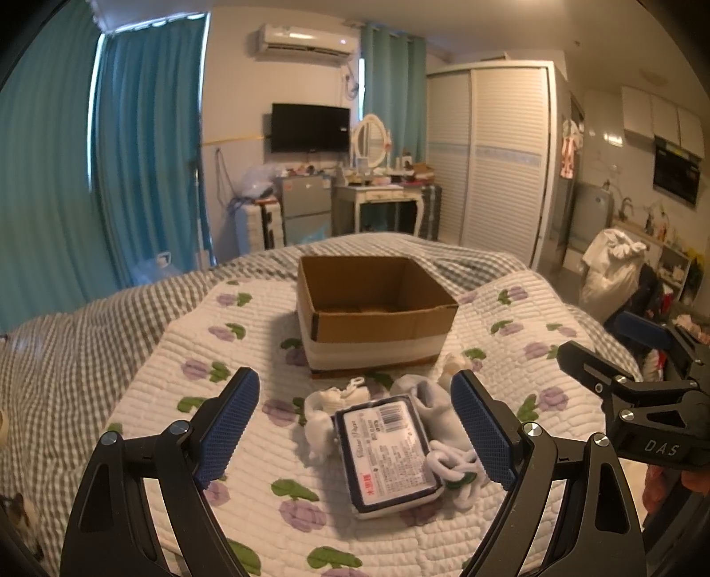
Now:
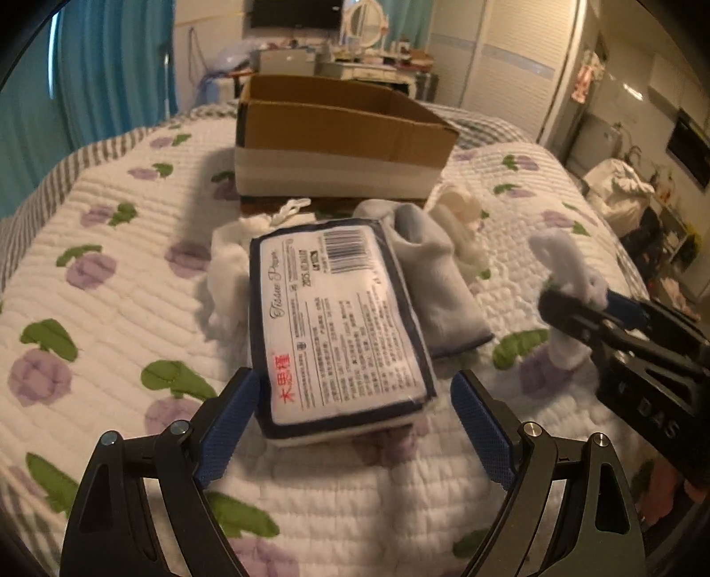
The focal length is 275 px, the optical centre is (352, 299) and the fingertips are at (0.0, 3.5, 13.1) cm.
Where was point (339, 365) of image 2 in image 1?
[394, 476]
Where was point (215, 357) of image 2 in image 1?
[313, 476]
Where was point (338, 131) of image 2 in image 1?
[376, 328]
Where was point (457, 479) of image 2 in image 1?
[460, 529]
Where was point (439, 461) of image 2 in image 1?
[449, 520]
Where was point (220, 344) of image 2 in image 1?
[315, 468]
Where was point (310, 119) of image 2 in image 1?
[358, 324]
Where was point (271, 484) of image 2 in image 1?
[355, 541]
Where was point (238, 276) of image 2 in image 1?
[327, 431]
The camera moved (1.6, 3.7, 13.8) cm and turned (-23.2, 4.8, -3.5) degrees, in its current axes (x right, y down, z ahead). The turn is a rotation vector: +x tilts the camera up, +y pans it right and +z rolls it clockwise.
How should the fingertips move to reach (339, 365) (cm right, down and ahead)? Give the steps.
In image 1: (394, 476)
Lens distortion: too large to triangulate
Depth by eye ~ 11.3 cm
Right of the camera = (x - centre x) * depth / focal length = (339 - 352) * 11.3 / 275 = -0.5 cm
Down from the camera = (y - centre y) * depth / focal length = (365 - 299) * 11.3 / 275 = 2.7 cm
From the fingertips = (right, down, depth) - fingertips = (-0.5, 2.7, 11.3) - (0.0, 3.5, 13.1) = (-0.5, -0.8, -1.8) cm
Between the fingers? maybe
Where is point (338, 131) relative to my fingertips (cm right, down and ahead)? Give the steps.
In image 1: (376, 328)
Lens distortion: too large to triangulate
Depth by eye ~ 19.5 cm
Right of the camera ~ -1.2 cm
Down from the camera ~ -13.8 cm
From the fingertips = (right, down, depth) - fingertips = (-1.2, -13.8, 19.5) - (0.0, 3.5, 13.1) = (-1.2, -17.3, 6.4) cm
Between the fingers? no
